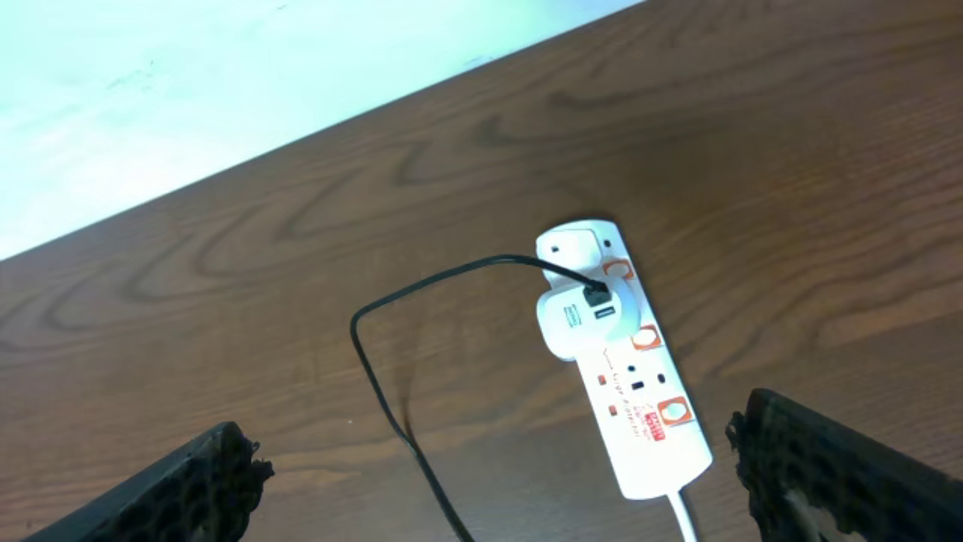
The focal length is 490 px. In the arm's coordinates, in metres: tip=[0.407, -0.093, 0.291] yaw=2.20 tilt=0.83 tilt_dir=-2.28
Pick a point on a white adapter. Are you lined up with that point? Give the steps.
White adapter: at (604, 333)
Spot straight below the gripper: (576, 455)
Offset right in the image ~ 0.027 m
Offset up in the image ~ 0.077 m
Image right, in the arm's axes = (cos(yaw), sin(yaw)) = (cos(2.20), sin(2.20)) = (-0.589, 0.808)
Image up, in the arm's axes = (-sin(yaw), cos(yaw)) = (-0.808, -0.589)
Move = offset right * image right + offset up * image up = 0.027 * (-0.589, 0.808) + 0.077 * (-0.808, -0.589) = (-0.078, -0.024) m
Target = tip + move = (0.407, -0.093) + (-0.078, -0.024) = (0.329, -0.117) m
Length of the move = sqrt((-0.078)**2 + (-0.024)**2) = 0.082 m
Lined up (within 0.02 m)? 0.082 >= 0.02, so no
